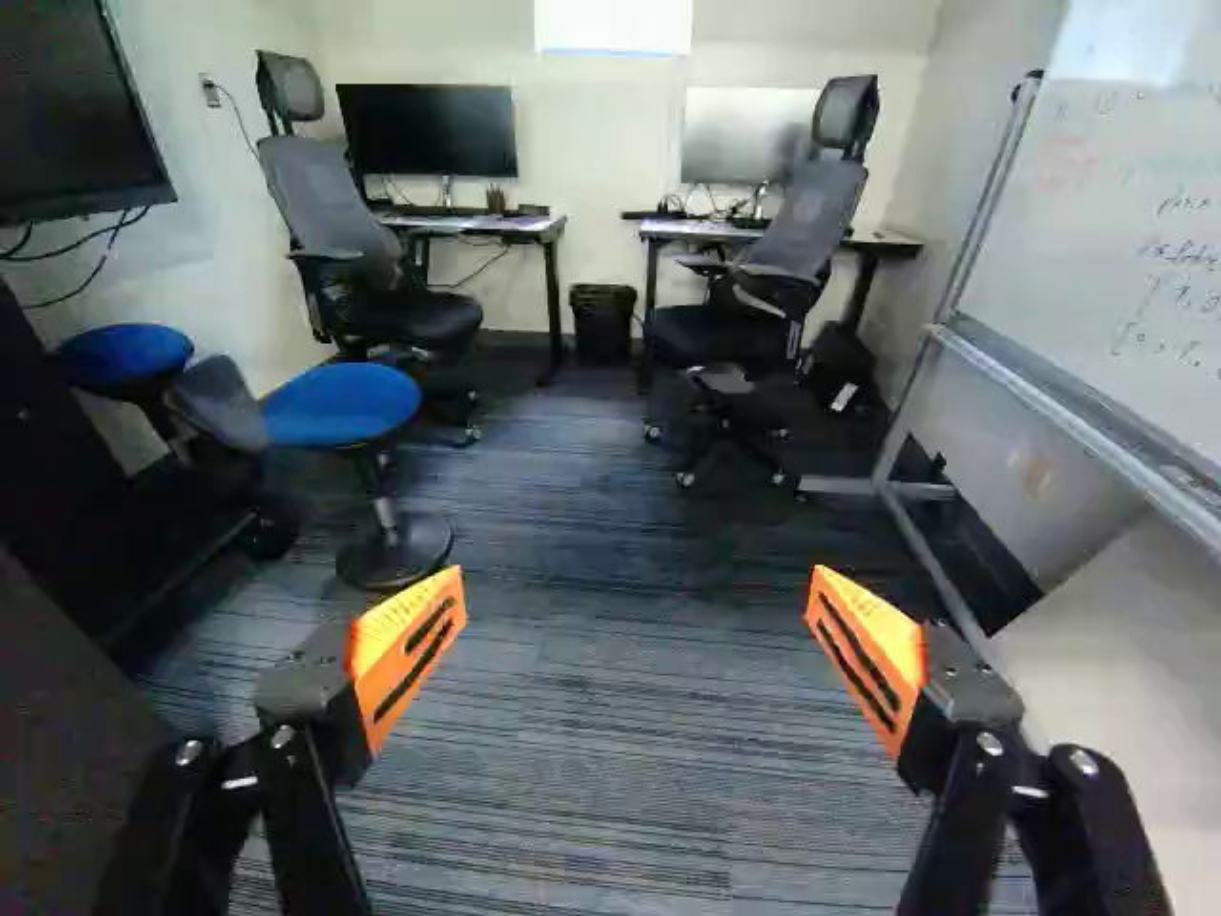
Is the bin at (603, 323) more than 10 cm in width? yes
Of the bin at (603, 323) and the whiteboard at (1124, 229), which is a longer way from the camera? The bin.
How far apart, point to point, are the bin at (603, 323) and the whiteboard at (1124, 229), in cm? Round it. Straight line: 207 cm.
